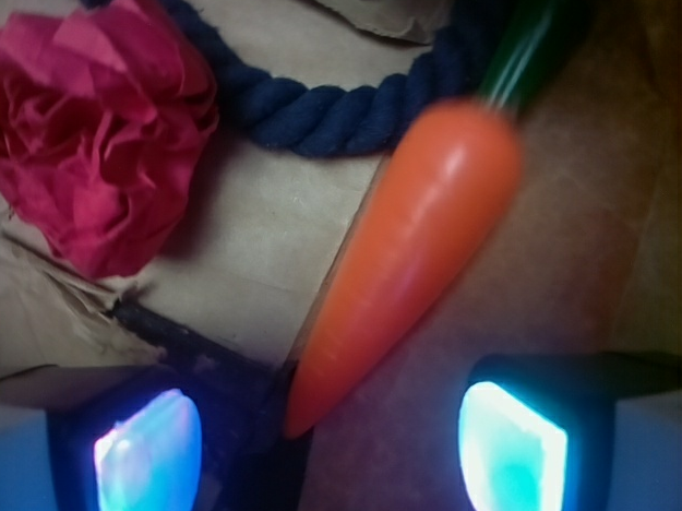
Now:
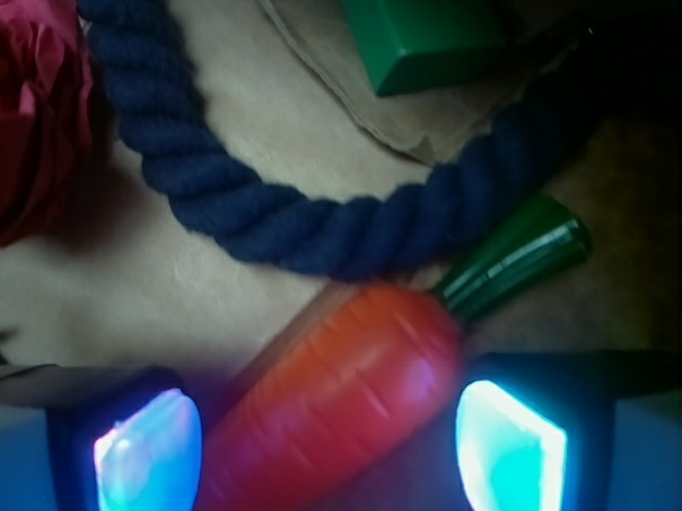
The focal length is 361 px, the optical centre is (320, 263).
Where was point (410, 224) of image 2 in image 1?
[429, 86]
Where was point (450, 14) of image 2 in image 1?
out of view
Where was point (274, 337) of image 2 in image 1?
[351, 219]
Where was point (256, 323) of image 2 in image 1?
[334, 213]
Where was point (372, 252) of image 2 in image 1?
[407, 118]
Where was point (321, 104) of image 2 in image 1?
[323, 25]
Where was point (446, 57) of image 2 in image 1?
out of view
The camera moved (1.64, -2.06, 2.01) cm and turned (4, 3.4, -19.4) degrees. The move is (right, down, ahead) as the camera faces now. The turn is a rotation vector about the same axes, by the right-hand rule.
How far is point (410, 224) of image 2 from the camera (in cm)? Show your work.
In image 1: (429, 86)
Lens distortion: small
Without the rotation = (429, 86) rotated by (-4, -3.4, 19.4) degrees = (450, 159)
Parallax in y = 159 - 224 = -65 px
Pixels from centre = 159 - 263 = -104 px
Depth = (focal length * move down - pixels from centre * move ahead) / parallax = (361 * (-2.06) - (-104) * 2.01) / (-65) = (-743.66 - (-209.04)) / (-65) = -534.62 / (-65) = 8.2 cm
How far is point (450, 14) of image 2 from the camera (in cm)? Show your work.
In image 1: out of view, so can't triangulate
Estimated depth ~ 7.7 cm
